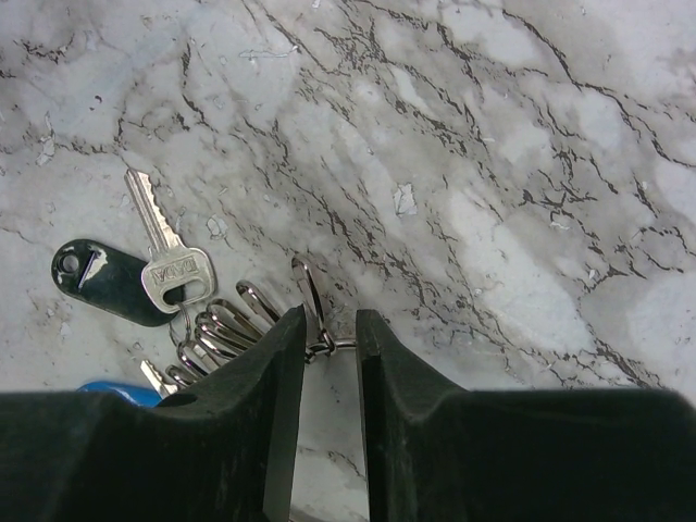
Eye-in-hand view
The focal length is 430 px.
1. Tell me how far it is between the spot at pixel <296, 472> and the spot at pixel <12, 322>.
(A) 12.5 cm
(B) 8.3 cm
A
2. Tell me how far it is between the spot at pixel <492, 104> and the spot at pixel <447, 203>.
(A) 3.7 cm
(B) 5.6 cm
A
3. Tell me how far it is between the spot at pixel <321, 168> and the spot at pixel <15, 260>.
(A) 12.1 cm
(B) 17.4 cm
A
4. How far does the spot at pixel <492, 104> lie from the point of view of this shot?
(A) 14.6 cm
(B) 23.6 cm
A
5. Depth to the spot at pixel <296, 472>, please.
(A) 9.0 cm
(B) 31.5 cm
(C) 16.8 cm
C
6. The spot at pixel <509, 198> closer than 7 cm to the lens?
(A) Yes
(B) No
B
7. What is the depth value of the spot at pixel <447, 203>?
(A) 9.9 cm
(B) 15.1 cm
B
